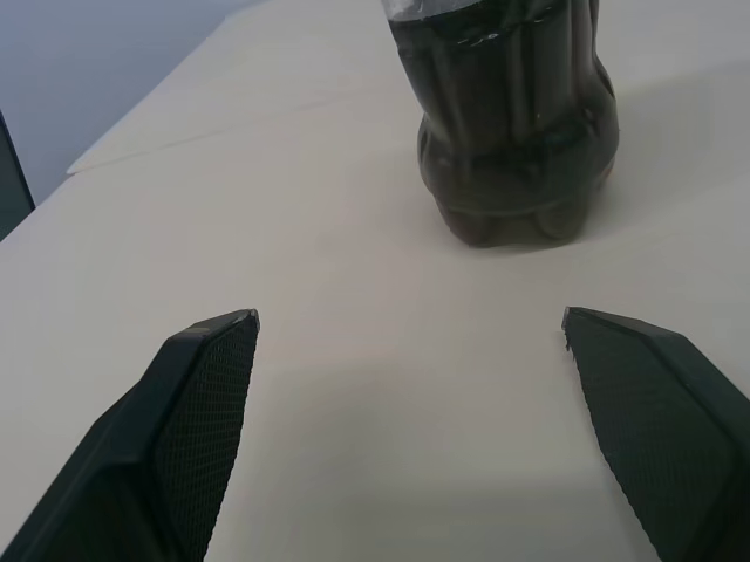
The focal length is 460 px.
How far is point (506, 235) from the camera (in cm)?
14.0
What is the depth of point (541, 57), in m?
0.101
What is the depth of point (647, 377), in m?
0.071
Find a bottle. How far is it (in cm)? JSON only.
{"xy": [519, 131], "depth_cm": 11.2}
